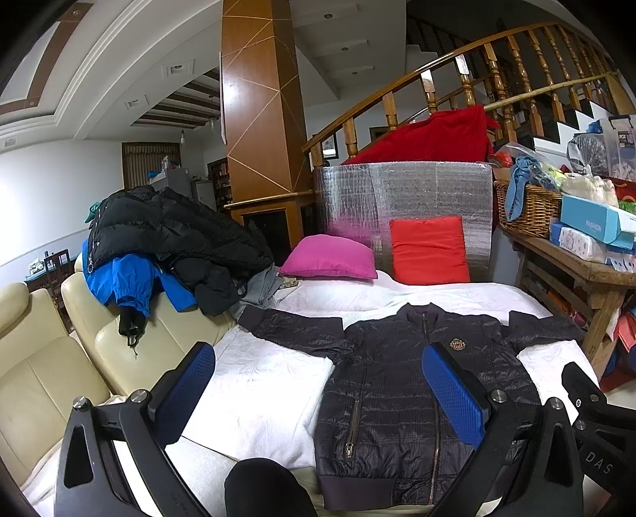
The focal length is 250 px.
Measured from the camera, pixel (450, 261) is 106.1 centimetres away.
The estimated depth of pixel (181, 310) from the camera is 70.9 centimetres.
Ranking pixel (346, 188) and pixel (140, 130) by depth, the farther comes out as pixel (140, 130).
The scene depth at pixel (257, 238) is 113.1 centimetres.
Measured from the camera, pixel (155, 145) is 336.7 centimetres away.
